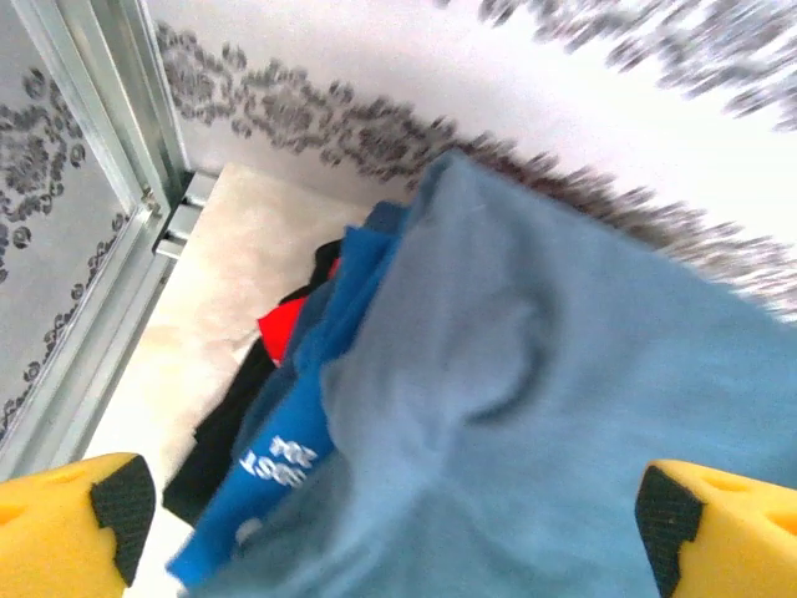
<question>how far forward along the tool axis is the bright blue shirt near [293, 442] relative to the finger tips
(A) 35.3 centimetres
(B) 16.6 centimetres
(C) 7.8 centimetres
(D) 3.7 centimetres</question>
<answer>C</answer>
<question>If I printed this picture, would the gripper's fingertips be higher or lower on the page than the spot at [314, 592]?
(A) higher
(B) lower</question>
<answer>A</answer>
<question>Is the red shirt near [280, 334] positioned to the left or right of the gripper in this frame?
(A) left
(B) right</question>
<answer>A</answer>
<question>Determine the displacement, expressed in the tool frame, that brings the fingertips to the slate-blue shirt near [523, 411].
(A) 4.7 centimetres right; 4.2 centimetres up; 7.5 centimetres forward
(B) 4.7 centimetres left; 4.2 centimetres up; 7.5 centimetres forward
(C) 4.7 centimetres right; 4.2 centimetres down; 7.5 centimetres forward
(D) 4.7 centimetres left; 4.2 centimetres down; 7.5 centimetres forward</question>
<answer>C</answer>
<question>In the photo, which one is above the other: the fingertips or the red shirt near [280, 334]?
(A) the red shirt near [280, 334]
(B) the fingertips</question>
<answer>A</answer>
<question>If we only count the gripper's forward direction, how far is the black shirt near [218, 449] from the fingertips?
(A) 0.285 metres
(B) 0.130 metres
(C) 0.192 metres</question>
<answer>B</answer>
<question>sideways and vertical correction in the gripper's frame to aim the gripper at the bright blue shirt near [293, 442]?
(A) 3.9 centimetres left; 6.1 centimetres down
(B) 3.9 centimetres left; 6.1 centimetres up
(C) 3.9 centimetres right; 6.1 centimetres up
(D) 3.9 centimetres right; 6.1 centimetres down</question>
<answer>A</answer>
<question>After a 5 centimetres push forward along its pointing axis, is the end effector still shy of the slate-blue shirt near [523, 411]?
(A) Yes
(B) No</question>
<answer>A</answer>
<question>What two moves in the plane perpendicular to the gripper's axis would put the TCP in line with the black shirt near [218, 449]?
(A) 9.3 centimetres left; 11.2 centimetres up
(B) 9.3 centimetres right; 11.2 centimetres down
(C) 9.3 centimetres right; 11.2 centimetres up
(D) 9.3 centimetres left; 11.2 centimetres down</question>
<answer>D</answer>
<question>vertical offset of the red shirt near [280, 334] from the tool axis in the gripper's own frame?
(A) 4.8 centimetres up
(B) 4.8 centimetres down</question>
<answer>B</answer>
